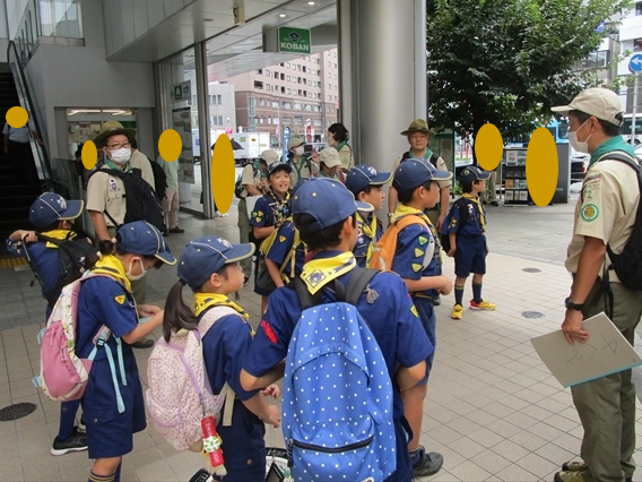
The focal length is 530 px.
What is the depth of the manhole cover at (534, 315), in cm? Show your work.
Endpoints: (521, 315), (544, 315)
True size ≈ 24.7 cm
Size in pixels = 544 - 521 = 23 px
Depth = focal length * true size / size in pixels = 530 * 24.7 / 23 = 569.2 cm
